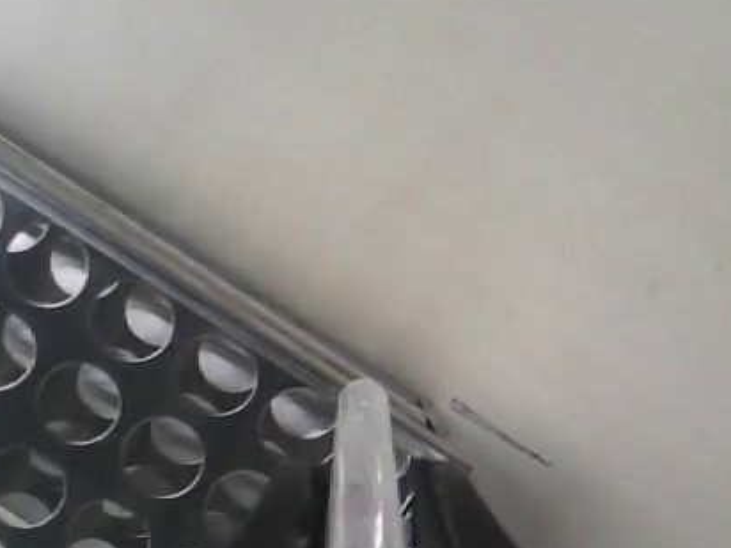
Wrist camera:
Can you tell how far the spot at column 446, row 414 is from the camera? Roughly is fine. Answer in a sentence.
Relative to the camera, the spot at column 446, row 414 sits at a depth of 31 centimetres.
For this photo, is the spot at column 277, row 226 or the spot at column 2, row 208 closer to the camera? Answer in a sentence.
For the spot at column 277, row 226 versus the spot at column 2, row 208, closer to the camera is the spot at column 2, row 208.
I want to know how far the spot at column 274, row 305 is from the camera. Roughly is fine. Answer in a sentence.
The z-distance from the camera to the spot at column 274, row 305 is 31 centimetres.
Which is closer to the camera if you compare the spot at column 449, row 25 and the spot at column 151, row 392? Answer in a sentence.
Looking at the spot at column 449, row 25 and the spot at column 151, row 392, what sits nearer the lens is the spot at column 151, row 392.
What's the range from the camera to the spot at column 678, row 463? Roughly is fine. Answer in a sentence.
From the viewpoint of this photo, the spot at column 678, row 463 is 31 centimetres away.
